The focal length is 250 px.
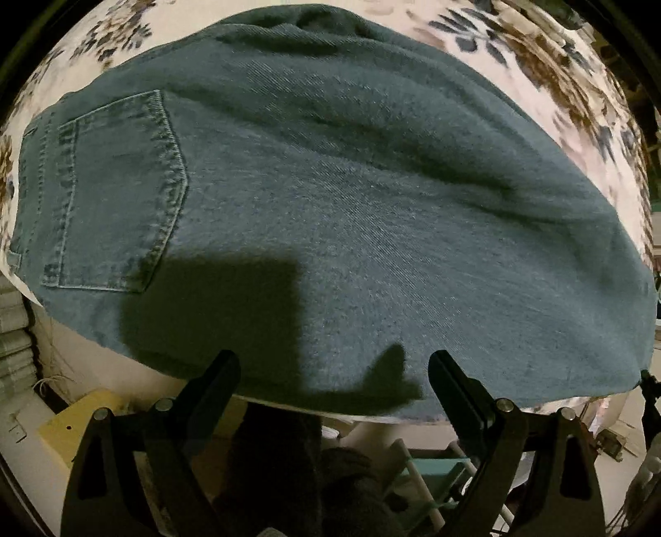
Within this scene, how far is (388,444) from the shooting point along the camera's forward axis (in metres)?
0.802

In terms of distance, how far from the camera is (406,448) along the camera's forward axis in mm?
804

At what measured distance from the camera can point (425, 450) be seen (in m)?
0.822

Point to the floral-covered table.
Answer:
(558, 83)

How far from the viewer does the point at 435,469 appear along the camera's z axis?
0.735 m

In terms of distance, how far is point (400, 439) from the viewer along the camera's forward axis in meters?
0.805

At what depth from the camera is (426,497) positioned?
21.61 inches
